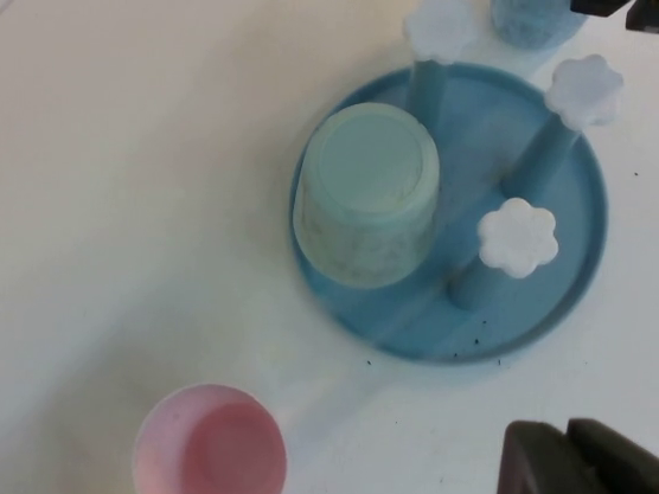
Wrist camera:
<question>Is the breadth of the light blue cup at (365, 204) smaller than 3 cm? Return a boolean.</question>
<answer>False</answer>
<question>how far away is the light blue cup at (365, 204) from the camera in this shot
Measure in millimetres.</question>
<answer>309 mm.</answer>
